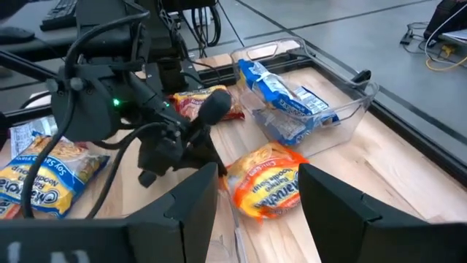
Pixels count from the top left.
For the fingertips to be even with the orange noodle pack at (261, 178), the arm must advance 18.8 cm.
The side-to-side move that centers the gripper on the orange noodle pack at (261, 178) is 2.4 cm to the right.
